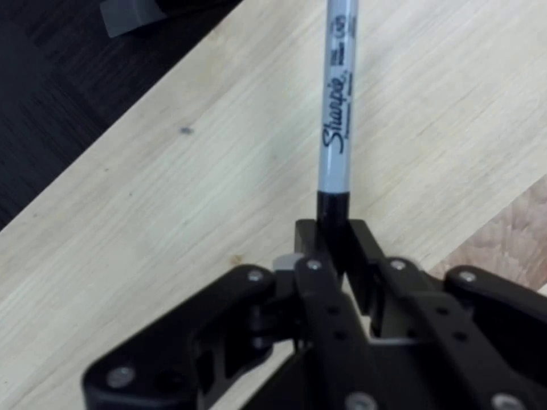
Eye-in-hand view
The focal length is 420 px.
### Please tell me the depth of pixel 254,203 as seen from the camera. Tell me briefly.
About 198 millimeters.

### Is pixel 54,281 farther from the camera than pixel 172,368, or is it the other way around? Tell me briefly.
Probably pixel 54,281.

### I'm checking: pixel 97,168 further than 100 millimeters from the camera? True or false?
true

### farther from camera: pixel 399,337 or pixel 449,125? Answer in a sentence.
Pixel 449,125 is farther.

